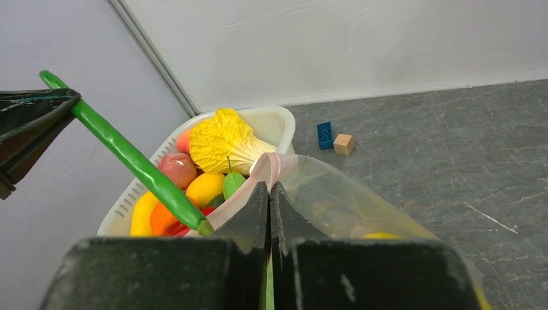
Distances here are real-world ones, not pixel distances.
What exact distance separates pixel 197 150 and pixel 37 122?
11.73 inches

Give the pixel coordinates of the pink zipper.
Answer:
(269,165)

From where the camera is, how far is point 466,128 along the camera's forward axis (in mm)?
504

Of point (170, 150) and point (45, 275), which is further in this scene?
point (45, 275)

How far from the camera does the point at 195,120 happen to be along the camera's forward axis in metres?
0.593

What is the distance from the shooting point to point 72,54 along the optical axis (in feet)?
2.137

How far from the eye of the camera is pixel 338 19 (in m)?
0.591

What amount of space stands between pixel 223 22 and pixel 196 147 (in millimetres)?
367

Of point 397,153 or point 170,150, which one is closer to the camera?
point 397,153

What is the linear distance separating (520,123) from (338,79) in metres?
0.367

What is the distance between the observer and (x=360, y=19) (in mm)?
578

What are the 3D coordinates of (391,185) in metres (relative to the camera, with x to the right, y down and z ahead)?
(0.204, 0.051, 0.478)

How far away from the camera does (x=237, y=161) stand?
0.507 meters

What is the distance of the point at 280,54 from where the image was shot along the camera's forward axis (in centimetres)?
70.0

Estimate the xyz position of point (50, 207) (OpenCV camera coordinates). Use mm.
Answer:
(-494, 115, 614)

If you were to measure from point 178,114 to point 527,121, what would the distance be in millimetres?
880

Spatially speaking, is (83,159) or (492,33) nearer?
(492,33)

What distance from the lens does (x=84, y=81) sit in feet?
2.217
